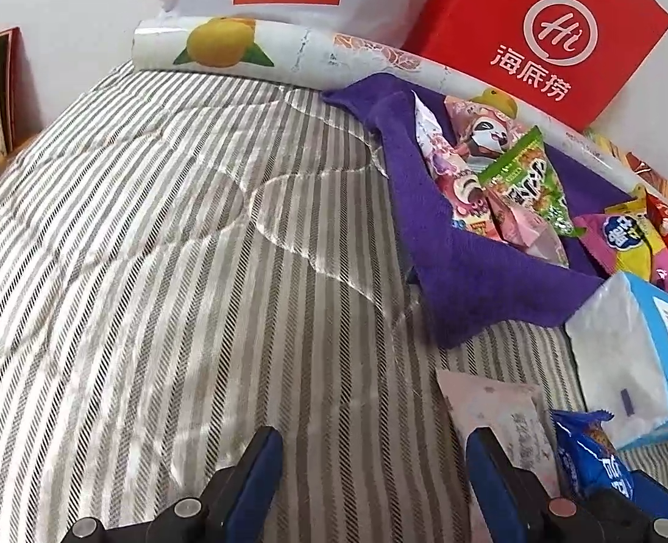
Prompt: What is the range offset of the purple towel near (473, 275) behind the spot at (249, 358)? Reply in plain English.
Response: Depth difference is 0.9 in.

Prompt: What is the range offset of the spot at (356, 53) behind the spot at (414, 235)? Reply in plain English.
Response: Depth difference is 4.8 in.

Prompt: What is the range offset of the spot at (369, 74) behind the striped quilt near (138, 281)? Reply in plain English.
Response: Depth difference is 5.5 in.

Prompt: What is the range offset of the spot at (642, 445) behind the spot at (346, 465)? Reply in plain English.
Response: Depth difference is 1.1 in.

Prompt: How far off is the spot at (553, 61) from whoever took this picture? Reply in plain English.
Response: Close to 12.1 in.

